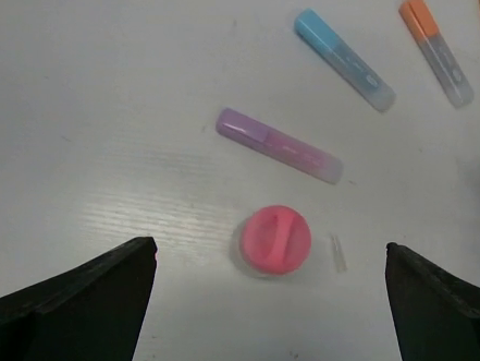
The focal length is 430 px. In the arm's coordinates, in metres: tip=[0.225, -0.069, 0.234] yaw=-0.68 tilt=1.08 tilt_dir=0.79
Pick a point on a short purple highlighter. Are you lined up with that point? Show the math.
Short purple highlighter: at (253, 133)
Going straight down, the gripper lands at: (231, 269)
Offset right in the image ≈ 0.014 m
Offset up in the image ≈ 0.116 m
Image right, in the arm's axes = (cos(yaw), sin(yaw)) = (cos(-0.68), sin(-0.68)) = (0.778, -0.629)
Image up, in the arm's axes = (-sin(yaw), cos(yaw)) = (0.629, 0.778)
Move = offset right × image right + offset up × image up = 0.014 × (0.778, -0.629) + 0.116 × (0.629, 0.778) = (0.084, 0.081) m
Target = tip + move = (0.225, -0.069) + (0.084, 0.081) = (0.309, 0.012) m
Length of the move = √(0.084² + 0.081²) = 0.117 m
Lined up (within 0.02 m)? 0.117 ≥ 0.02, so no
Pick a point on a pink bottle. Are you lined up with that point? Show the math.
Pink bottle: at (274, 241)
Going straight down, the gripper lands at: (231, 269)
Offset right in the image ≈ 0.018 m
Offset up in the image ≈ 0.012 m
Image right, in the arm's axes = (cos(yaw), sin(yaw)) = (cos(-0.68), sin(-0.68)) = (0.778, -0.629)
Image up, in the arm's axes = (-sin(yaw), cos(yaw)) = (0.629, 0.778)
Move = offset right × image right + offset up × image up = 0.018 × (0.778, -0.629) + 0.012 × (0.629, 0.778) = (0.022, -0.002) m
Target = tip + move = (0.225, -0.069) + (0.022, -0.002) = (0.247, -0.071) m
Length of the move = √(0.022² + (-0.002)²) = 0.022 m
Lined up (within 0.02 m)? 0.022 ≥ 0.02, so no
